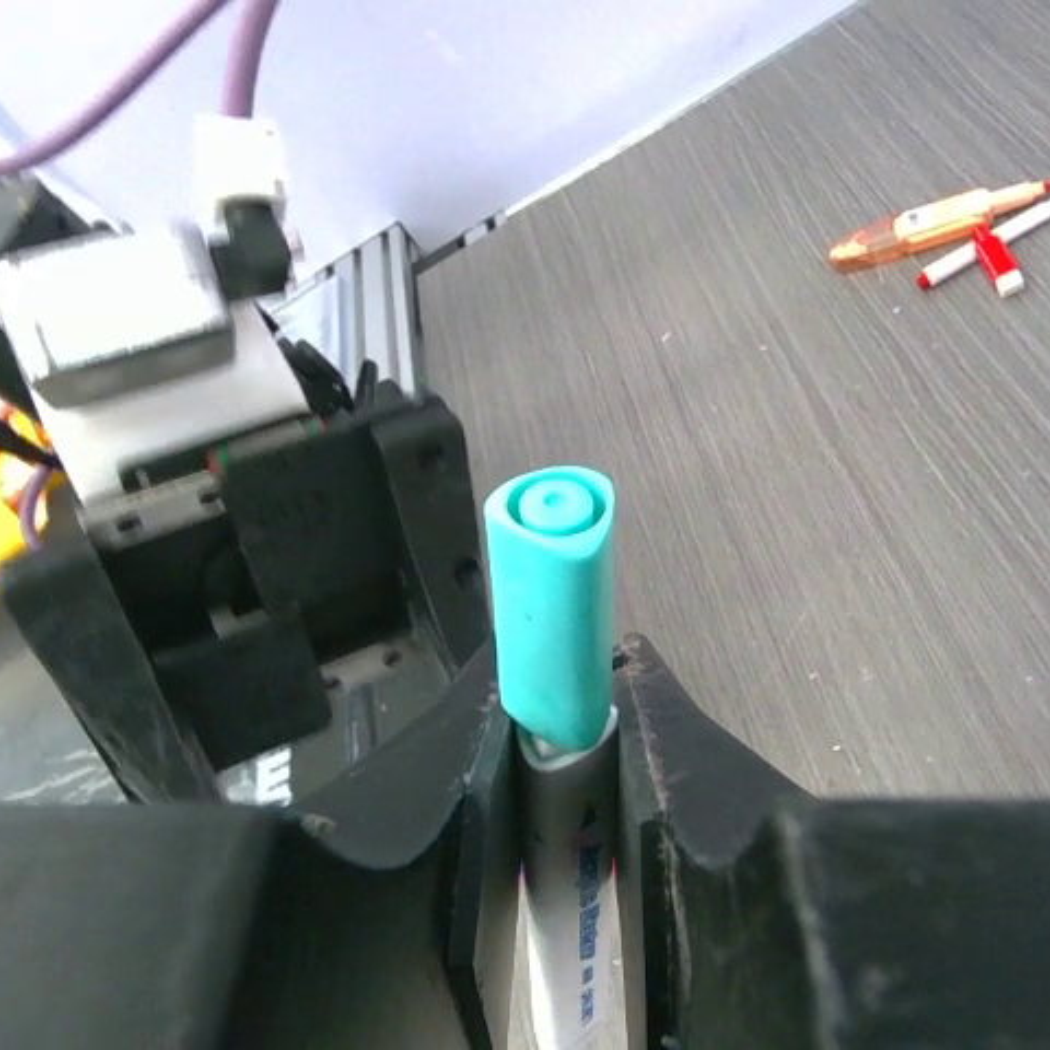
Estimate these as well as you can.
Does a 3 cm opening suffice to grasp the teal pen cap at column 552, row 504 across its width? Yes
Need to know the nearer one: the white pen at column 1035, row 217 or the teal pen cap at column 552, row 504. teal pen cap
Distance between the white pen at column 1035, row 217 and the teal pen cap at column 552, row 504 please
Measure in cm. 47.2
